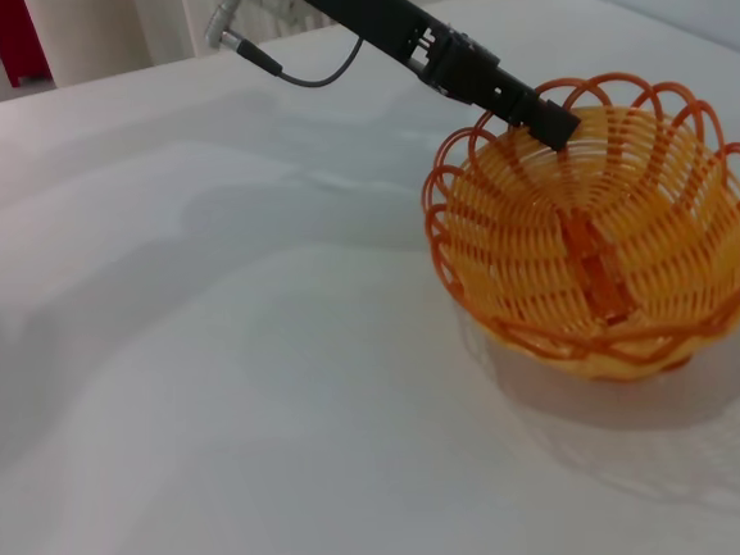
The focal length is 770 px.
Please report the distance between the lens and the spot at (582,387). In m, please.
0.299 meters
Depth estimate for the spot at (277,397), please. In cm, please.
31.7 centimeters
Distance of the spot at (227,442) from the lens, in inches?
11.8 inches
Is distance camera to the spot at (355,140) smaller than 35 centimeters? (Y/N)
N
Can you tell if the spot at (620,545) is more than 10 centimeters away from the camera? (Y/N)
Y
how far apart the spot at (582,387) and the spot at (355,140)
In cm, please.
27.3 centimeters
